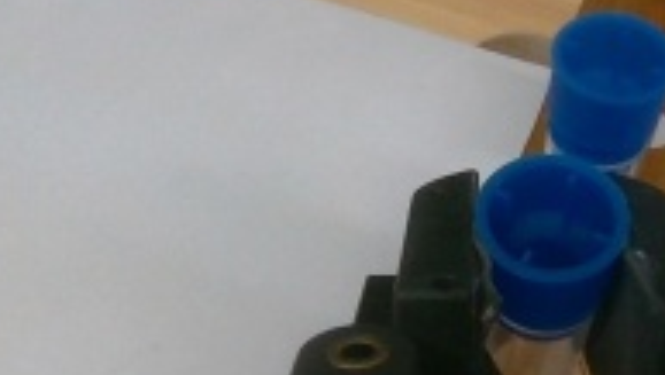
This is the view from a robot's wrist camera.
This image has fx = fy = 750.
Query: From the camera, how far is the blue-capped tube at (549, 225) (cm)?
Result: 9.7
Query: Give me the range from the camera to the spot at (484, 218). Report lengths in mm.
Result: 89
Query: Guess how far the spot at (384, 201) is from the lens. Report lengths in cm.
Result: 23.7
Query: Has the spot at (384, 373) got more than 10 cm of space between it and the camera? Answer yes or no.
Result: No
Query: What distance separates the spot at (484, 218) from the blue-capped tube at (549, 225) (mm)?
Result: 13
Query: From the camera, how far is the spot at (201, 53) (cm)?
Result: 28.7
